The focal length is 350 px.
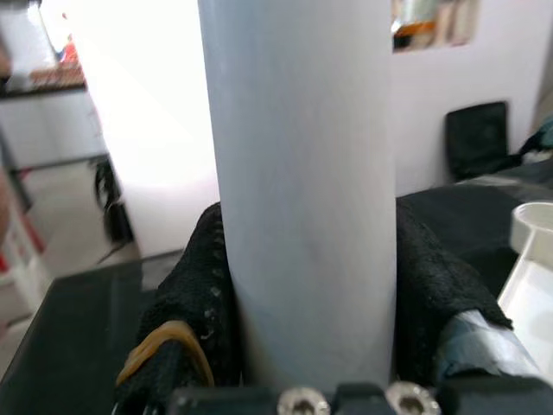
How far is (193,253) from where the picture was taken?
67mm

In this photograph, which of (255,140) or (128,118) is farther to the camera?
(128,118)

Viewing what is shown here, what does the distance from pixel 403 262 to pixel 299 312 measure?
0.072 ft

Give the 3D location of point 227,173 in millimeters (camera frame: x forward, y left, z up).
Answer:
(60, 9, 5)

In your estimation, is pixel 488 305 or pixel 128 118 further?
pixel 128 118

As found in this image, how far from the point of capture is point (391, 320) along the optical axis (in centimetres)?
6.4

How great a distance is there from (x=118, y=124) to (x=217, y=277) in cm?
93.2

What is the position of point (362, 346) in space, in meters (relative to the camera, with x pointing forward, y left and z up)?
(0.062, -0.015, -0.025)

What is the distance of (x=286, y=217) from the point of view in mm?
55

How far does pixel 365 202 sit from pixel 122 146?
95.6cm

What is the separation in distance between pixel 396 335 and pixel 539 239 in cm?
37.1

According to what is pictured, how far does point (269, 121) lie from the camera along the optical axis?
0.05m

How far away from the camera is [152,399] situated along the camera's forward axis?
6.0cm

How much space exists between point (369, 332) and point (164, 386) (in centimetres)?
3.7

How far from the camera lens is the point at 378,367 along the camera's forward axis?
6.5 cm

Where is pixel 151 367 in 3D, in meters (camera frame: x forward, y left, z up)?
(0.061, 0.022, -0.029)

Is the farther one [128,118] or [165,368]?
[128,118]

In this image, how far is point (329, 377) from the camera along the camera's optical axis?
62 mm

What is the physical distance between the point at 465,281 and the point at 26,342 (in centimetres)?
38.0

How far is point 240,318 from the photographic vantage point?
6.4cm

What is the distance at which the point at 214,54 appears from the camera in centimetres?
5.7
